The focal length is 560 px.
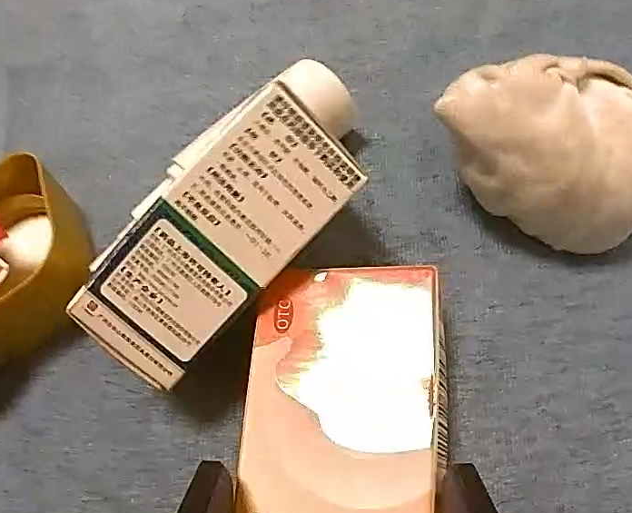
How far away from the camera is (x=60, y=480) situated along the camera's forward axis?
0.154 meters

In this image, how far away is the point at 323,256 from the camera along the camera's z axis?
175 millimetres

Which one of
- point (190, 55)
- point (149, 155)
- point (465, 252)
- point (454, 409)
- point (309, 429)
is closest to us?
point (309, 429)

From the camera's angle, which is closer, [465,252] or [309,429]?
[309,429]

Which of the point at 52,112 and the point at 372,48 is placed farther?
the point at 52,112

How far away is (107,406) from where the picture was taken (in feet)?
0.535

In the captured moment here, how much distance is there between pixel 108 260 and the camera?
0.420ft

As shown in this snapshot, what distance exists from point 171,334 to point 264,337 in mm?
24

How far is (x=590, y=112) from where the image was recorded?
134 mm

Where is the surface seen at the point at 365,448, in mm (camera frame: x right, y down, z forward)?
(11, 42, 118)

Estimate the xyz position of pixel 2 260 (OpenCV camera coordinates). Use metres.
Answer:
(-0.101, -0.002, 0.160)

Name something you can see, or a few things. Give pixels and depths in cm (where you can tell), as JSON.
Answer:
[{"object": "orange carton", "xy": [343, 458], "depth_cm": 11.8}, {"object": "gold tin", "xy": [43, 241]}, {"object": "white bottle cap", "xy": [320, 87], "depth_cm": 17.3}, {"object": "white printed box", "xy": [225, 222], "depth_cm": 13.3}, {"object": "crumpled grey wad", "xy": [561, 151], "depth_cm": 13.6}]

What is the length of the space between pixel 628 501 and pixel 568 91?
11.3 cm

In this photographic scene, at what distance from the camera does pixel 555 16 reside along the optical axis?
215 mm

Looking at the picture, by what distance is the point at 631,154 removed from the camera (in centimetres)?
13.4

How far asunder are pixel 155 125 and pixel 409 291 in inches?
5.39

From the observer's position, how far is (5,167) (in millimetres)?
184

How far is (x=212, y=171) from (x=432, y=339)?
0.066m
